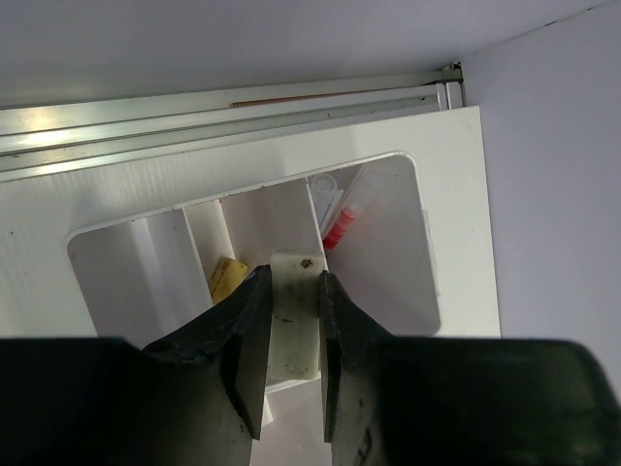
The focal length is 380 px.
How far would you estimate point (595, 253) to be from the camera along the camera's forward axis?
0.371 m

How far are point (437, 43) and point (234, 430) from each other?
33.9 centimetres

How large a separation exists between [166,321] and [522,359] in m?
0.243

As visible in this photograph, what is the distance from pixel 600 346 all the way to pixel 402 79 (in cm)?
34.4

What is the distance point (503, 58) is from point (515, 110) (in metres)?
0.054

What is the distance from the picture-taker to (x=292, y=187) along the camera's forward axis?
179mm

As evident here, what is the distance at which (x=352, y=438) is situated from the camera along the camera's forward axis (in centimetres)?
6.7

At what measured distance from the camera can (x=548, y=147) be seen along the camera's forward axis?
379 mm

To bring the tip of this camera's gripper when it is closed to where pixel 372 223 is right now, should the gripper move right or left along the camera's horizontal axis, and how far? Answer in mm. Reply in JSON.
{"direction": "right", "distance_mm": 39}

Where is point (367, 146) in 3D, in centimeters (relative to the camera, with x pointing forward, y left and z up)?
(34.0, -5.1, 8.1)

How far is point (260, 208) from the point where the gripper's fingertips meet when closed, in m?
0.074

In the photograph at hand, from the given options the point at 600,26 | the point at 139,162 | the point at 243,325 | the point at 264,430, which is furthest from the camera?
the point at 600,26

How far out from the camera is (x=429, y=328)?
0.640ft

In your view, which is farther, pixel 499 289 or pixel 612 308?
pixel 499 289

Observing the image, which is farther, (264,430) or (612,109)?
(612,109)

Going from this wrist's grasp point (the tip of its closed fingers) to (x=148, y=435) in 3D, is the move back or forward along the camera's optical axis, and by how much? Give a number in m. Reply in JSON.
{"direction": "back", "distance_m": 0.102}

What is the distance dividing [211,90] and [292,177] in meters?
0.161

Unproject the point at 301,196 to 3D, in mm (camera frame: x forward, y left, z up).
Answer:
(176, 4, 18)

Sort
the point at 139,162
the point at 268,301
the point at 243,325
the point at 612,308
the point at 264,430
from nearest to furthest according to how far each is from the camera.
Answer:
the point at 243,325
the point at 268,301
the point at 139,162
the point at 264,430
the point at 612,308

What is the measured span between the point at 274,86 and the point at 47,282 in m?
0.218

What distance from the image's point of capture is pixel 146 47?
18.8cm

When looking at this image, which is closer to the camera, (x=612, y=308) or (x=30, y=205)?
(x=30, y=205)

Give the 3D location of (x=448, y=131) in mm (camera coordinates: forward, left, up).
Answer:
(401, -146, 111)

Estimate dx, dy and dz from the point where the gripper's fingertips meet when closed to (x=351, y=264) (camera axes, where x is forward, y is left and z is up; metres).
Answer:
(0.078, -0.031, 0.000)

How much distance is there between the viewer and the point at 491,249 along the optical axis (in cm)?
45.9

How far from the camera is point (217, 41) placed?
0.203 metres

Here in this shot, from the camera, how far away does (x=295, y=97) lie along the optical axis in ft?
1.063
